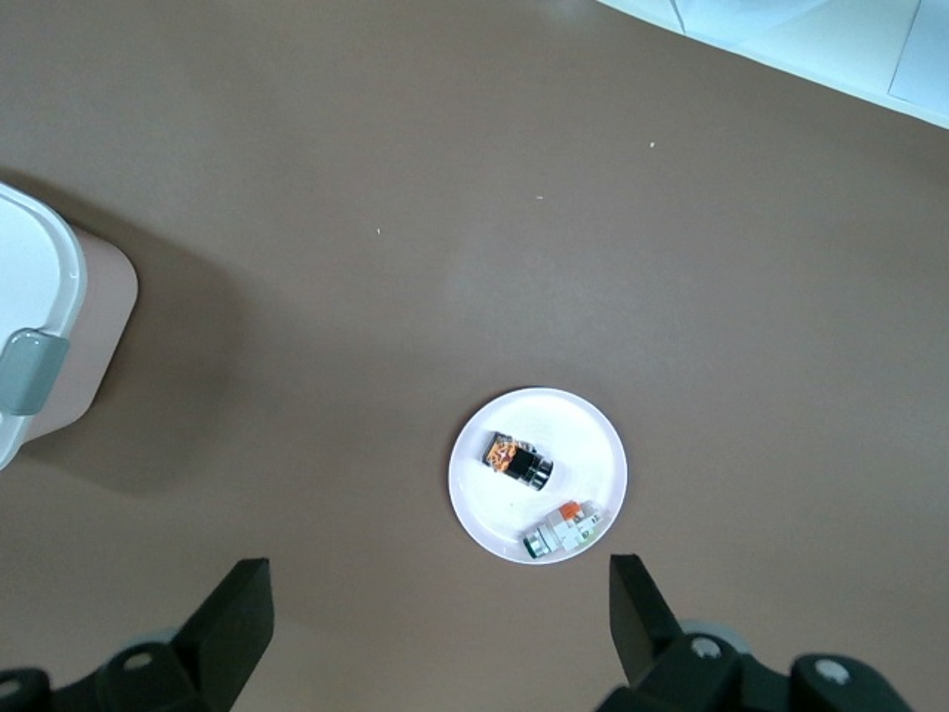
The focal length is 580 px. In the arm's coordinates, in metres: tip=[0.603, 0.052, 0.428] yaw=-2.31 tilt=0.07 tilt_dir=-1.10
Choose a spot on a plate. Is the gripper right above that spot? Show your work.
Plate: at (568, 430)
Spot straight below the gripper: (454, 393)
Offset right in the image ≈ 0.118 m
Offset up in the image ≈ -0.041 m
Image right, in the arm's axes = (cos(yaw), sin(yaw)) = (cos(-2.31), sin(-2.31)) = (-0.674, -0.739)
Image up, in the arm's axes = (-sin(yaw), cos(yaw)) = (0.739, -0.674)
Move = offset right * image right + offset up * image up = 0.118 * (-0.674, -0.739) + (-0.041) * (0.739, -0.674) = (-0.110, -0.060) m
New position = tip + move = (0.603, 0.052) + (-0.110, -0.060) = (0.493, -0.008) m
Length of the move = sqrt((-0.110)^2 + (-0.060)^2) = 0.125 m
Lined up (within 0.02 m)? 0.125 >= 0.02, so no
